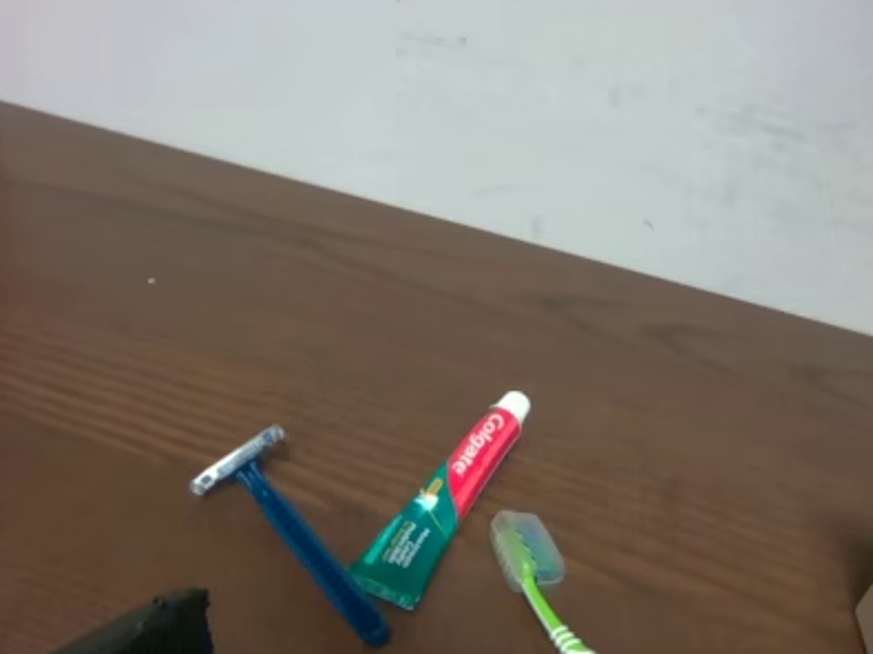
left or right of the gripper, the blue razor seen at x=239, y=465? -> left
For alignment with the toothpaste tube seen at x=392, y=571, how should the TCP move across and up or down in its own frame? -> left: 6.1 cm, then down: 13.1 cm
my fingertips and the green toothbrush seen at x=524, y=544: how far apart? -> 22.8 cm
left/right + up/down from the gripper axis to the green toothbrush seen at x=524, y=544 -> left: 0.7 cm, then down: 14.0 cm
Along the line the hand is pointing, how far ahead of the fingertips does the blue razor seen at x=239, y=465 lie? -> 19.8 cm
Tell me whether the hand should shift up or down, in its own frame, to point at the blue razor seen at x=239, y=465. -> down
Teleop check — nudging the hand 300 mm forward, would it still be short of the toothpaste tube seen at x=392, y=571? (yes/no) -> no
